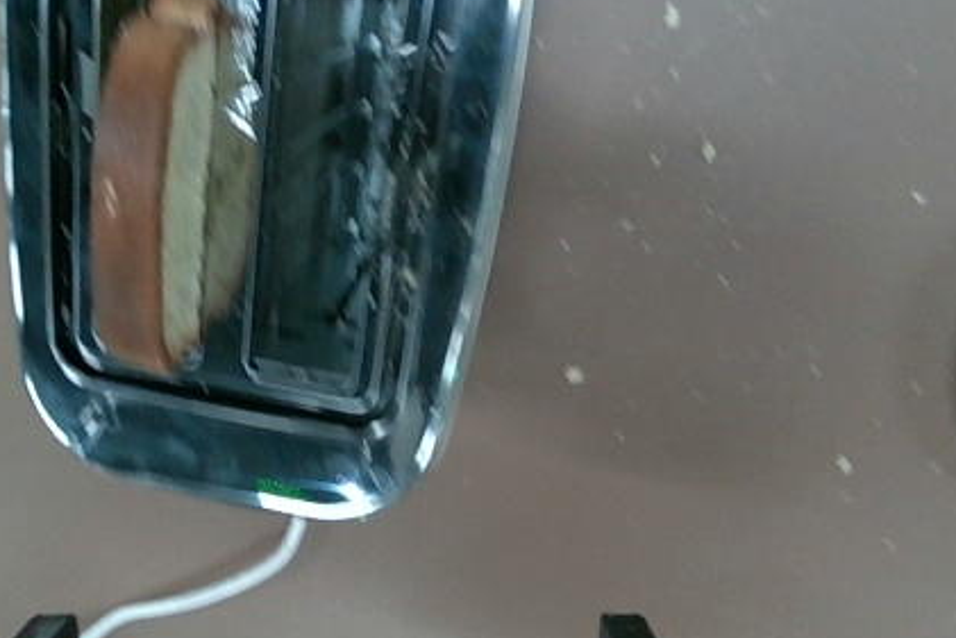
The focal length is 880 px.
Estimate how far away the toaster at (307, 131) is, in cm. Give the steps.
Actual span ≈ 15.3 cm
Endpoints: (5, 131), (514, 131)
Apparent span = 514 - 5 = 509 px
Distance from the camera = focal length * actual span / apparent span = 880 * 15.3 / 509 = 26.5 cm
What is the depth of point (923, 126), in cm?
39.9
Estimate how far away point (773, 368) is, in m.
0.452
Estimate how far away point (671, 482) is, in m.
0.484
